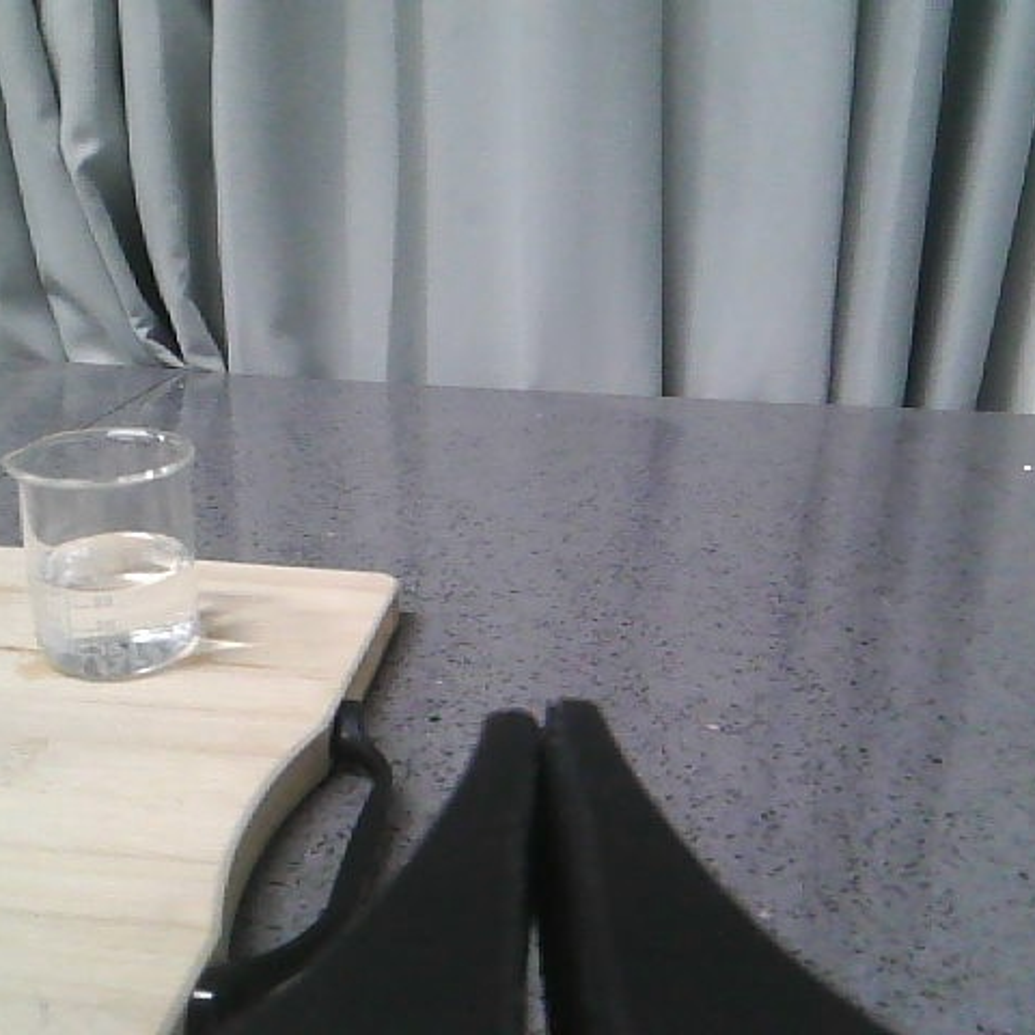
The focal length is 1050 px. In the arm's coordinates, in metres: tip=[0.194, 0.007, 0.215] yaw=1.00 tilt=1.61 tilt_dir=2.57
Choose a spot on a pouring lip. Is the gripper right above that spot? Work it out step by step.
Pouring lip: pixel (16, 462)
Going straight down, the gripper lands: below the image
Offset right in the image ≈ -0.148 m
Offset up in the image ≈ 0.182 m
Image right, in the arm's axes = (cos(yaw), sin(yaw)) = (cos(1.00), sin(1.00)) = (0.540, 0.841)
Image up, in the arm's axes = (-sin(yaw), cos(yaw)) = (-0.841, 0.540)
Move = offset right × image right + offset up × image up = -0.148 × (0.540, 0.841) + 0.182 × (-0.841, 0.540) = (-0.233, -0.026) m
Target = tip + move = (0.194, 0.007) + (-0.233, -0.026) = (-0.039, -0.019) m
Distance to move = √((-0.233)² + (-0.026)²) = 0.234 m
Lined up (within 0.02 m)? 0.234 ≥ 0.02, so no
